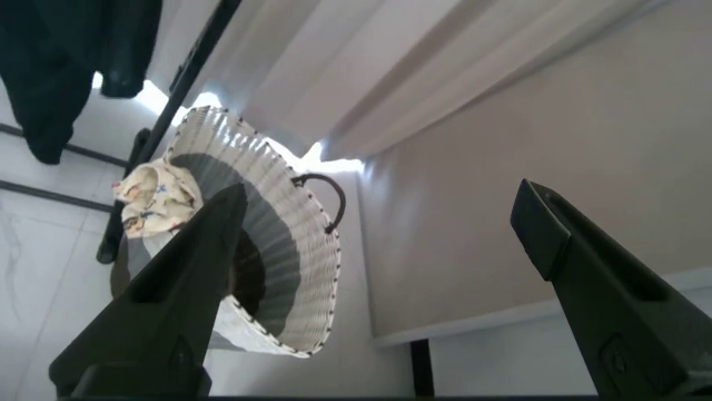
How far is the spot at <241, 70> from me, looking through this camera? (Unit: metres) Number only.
1.103
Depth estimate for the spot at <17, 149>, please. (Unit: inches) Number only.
32.4
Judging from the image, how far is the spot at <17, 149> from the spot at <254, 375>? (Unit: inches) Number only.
31.9
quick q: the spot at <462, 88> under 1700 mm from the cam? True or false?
True
